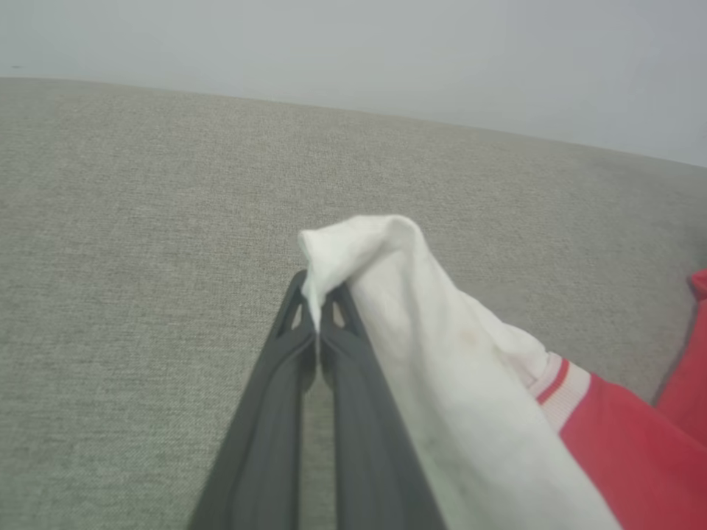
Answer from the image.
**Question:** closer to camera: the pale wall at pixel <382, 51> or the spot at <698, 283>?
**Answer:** the spot at <698, 283>

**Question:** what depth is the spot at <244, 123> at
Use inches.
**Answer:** 11.9 inches

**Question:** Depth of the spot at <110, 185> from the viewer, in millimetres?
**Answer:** 214 millimetres

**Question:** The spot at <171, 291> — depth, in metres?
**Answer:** 0.172 metres

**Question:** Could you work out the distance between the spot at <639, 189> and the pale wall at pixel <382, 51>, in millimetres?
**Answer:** 352 millimetres

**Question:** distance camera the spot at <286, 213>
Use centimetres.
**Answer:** 22.5 centimetres

